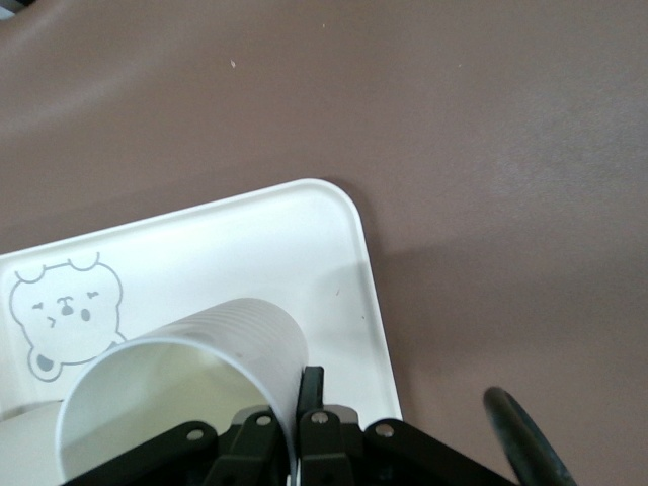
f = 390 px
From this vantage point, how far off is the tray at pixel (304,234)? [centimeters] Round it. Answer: 26 cm
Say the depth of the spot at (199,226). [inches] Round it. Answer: 11 in
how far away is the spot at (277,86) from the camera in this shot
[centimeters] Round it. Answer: 26 cm
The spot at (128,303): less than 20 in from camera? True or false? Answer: true
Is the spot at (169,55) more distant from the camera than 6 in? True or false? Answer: true
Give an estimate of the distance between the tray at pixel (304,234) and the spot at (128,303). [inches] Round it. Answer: 6 in
